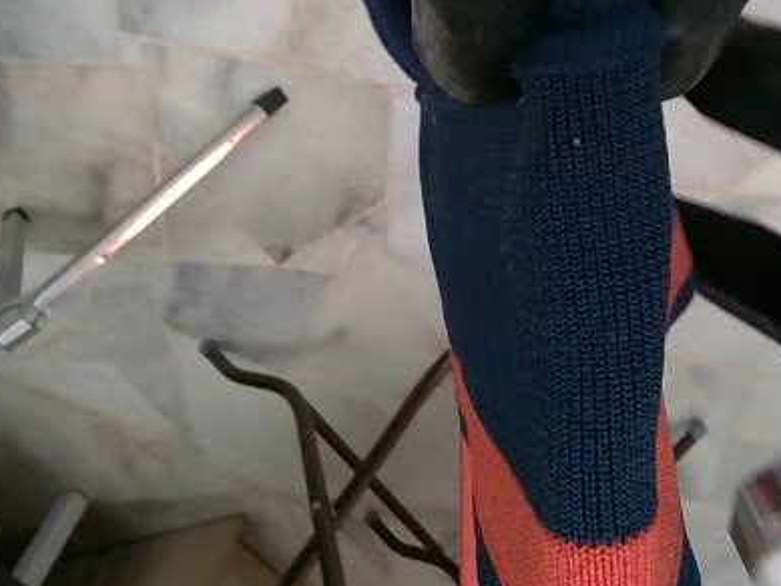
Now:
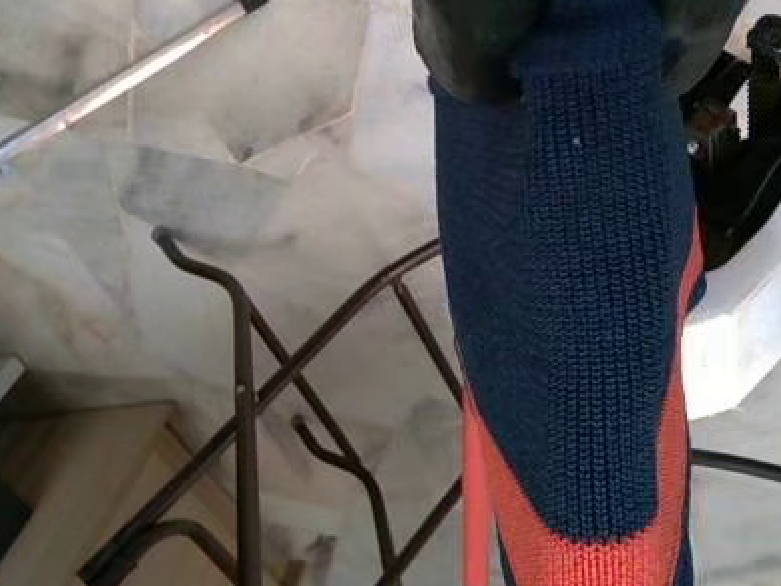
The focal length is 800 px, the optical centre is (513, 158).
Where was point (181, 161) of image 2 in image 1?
[221, 272]
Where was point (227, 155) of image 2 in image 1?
[266, 259]
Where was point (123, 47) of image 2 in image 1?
[148, 167]
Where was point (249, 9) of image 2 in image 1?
[270, 110]
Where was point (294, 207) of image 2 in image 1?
[340, 301]
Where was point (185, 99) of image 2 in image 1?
[217, 209]
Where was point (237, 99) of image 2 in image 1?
[269, 202]
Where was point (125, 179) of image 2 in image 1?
[166, 297]
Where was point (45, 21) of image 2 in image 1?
[68, 152]
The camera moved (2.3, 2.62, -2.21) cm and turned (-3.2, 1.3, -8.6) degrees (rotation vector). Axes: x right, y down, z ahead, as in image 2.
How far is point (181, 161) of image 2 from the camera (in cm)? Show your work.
Same point in image 1: (221, 272)
Lens distortion: small
With the camera's turn undone = (221, 272) rotated by (3.2, -1.3, 8.6) degrees = (191, 181)
Parallax in y = 181 - 161 = 20 px
Pixels from centre = 181 - 158 = 23 px
Depth = (focal length * move down - pixels from centre * move ahead) / parallax = (800 * 2.62 - 23 * (-2.21)) / 20 = (2096 - (-50.83)) / 20 = 2146.83 / 20 = 107.3 cm
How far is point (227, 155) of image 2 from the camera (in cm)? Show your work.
Same point in image 1: (266, 259)
Lens distortion: small
With the camera's turn undone = (266, 259) rotated by (3.2, -1.3, 8.6) degrees = (238, 175)
Parallax in y = 175 - 155 = 20 px
Pixels from centre = 175 - 158 = 17 px
Depth = (focal length * move down - pixels from centre * move ahead) / parallax = (800 * 2.62 - 17 * (-2.21)) / 20 = (2096 - (-37.57)) / 20 = 2133.57 / 20 = 106.7 cm
